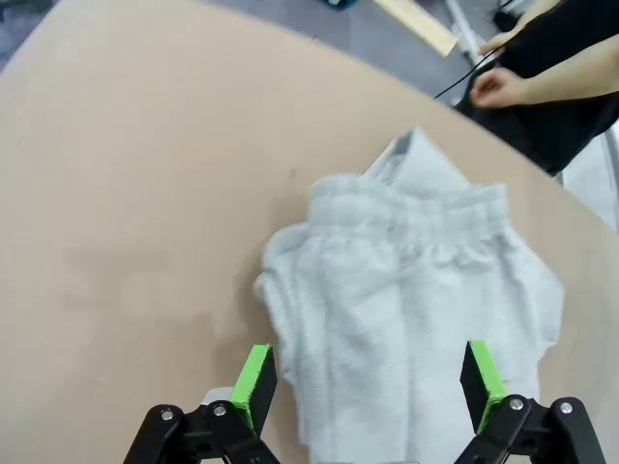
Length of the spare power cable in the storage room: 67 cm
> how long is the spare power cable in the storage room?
The spare power cable is 67 cm long.
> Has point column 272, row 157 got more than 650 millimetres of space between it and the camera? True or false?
false
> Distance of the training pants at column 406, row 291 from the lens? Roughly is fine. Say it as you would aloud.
two hundred forty-eight millimetres
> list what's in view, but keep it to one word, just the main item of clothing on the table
Pants
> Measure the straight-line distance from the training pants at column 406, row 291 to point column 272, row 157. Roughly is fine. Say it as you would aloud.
one hundred fifty-seven millimetres
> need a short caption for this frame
Robot gripper over light grey pants
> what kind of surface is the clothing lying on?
It's lying on a light tan tabletop with a curved edge.
